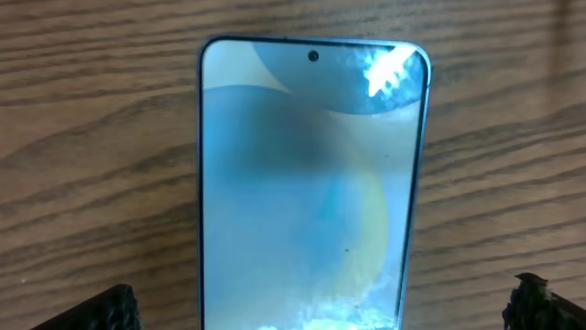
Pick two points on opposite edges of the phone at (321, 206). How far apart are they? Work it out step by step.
Actual size ≈ 7.4 cm
Edges: (199, 206), (412, 206)
Size in the image = 412 - 199 = 213 px
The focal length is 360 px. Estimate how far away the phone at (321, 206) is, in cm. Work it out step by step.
Distance from the camera = focal length · actual size / size in the image = 360 · 7.4 / 213 = 12.5 cm
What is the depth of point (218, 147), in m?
0.122
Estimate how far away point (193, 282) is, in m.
0.142
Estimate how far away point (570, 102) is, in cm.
12.6
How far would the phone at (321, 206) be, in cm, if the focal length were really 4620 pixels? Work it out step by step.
Distance from the camera = focal length · actual size / size in the image = 4620 · 7.4 / 213 = 160.5 cm
